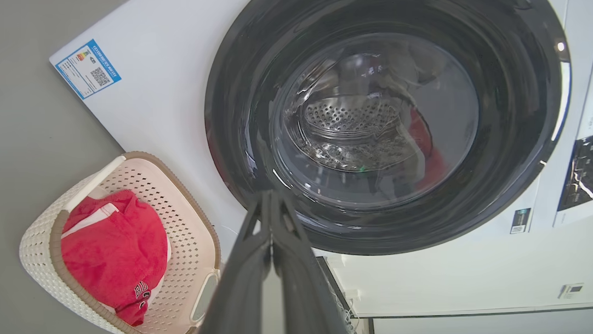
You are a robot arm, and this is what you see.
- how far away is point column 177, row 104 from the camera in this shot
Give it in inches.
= 16.9
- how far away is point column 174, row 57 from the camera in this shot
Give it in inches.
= 14.8
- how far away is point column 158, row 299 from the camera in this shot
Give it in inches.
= 19.5
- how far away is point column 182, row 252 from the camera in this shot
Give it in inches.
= 21.0
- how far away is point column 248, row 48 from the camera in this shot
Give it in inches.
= 13.1
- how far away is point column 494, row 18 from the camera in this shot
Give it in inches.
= 11.3
